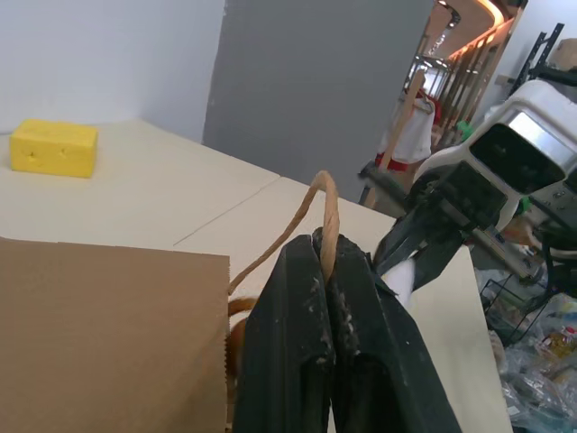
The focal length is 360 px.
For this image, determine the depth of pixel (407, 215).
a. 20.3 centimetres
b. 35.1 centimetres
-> a
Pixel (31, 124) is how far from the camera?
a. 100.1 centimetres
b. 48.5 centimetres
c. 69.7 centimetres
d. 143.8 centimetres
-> b
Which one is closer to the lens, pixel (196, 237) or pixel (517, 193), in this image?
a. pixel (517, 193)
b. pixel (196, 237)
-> a
